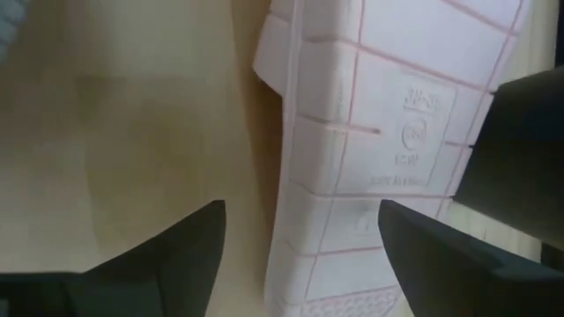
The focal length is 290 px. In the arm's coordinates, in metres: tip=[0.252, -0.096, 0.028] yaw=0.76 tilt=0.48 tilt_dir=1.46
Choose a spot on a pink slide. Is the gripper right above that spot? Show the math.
Pink slide: pixel (388, 132)
Going straight down, the gripper lands at: (307, 209)
Offset right in the image ≈ 0.028 m
Offset up in the image ≈ 0.030 m
Image right, in the arm's axes = (cos(yaw), sin(yaw)) = (cos(0.76), sin(0.76)) = (0.725, 0.689)
Image up, in the arm's axes = (-sin(yaw), cos(yaw)) = (-0.689, 0.725)
Move = offset right × image right + offset up × image up = 0.028 × (0.725, 0.689) + 0.030 × (-0.689, 0.725) = (0.000, 0.041) m
New position = tip + move = (0.252, -0.096) + (0.000, 0.041) = (0.252, -0.055) m
Distance to move = √(0.000² + 0.041²) = 0.041 m
Lined up (within 0.02 m)? 0.041 ≥ 0.02, so no
